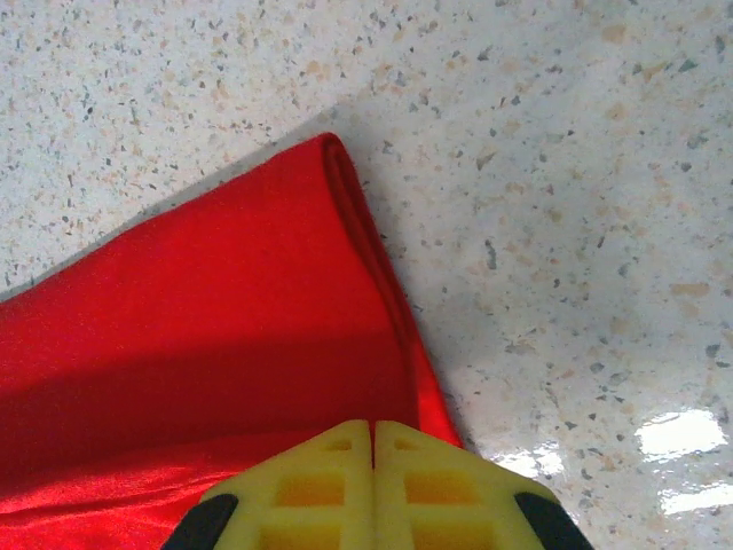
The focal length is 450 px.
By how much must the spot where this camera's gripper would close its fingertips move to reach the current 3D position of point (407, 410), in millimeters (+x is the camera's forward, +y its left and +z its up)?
(28, -9, -1)

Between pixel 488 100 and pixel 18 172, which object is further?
pixel 18 172

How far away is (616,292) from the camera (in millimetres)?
106

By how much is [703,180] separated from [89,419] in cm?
20.1

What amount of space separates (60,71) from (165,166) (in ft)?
0.201

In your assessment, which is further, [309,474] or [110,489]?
[110,489]

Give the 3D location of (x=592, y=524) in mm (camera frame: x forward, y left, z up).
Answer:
(115, -58, -63)

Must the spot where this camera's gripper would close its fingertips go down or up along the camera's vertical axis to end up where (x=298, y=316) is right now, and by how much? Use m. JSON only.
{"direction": "up", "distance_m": 0.024}

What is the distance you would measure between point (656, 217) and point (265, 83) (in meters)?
0.112

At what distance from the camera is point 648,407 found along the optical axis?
0.107 metres

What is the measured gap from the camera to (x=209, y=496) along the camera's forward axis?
0.211 feet

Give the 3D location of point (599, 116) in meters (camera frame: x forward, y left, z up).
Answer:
(0.103, -0.054, 0.038)

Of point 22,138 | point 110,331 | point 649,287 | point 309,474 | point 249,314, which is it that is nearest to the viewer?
point 309,474

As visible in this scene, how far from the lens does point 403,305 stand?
12.3 centimetres

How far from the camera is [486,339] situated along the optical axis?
0.391 ft

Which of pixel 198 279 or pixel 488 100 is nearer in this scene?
pixel 488 100

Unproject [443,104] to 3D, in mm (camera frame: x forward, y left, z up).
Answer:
(116, -20, 45)

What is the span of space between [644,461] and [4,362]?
0.730 feet

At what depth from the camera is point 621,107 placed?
0.333 ft

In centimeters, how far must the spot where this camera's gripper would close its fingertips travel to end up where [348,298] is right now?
4.2

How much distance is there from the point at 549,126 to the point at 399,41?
1.79 inches

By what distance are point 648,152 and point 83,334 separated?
183 mm

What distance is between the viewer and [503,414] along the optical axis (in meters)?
0.120

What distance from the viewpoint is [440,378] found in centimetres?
12.5

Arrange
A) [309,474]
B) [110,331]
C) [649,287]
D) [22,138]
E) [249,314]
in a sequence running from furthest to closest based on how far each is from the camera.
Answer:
[22,138], [110,331], [249,314], [649,287], [309,474]

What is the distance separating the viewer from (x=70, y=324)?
16.1 cm

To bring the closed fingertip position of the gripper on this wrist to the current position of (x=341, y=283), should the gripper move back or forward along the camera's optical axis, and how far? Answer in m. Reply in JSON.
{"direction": "forward", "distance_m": 0.029}
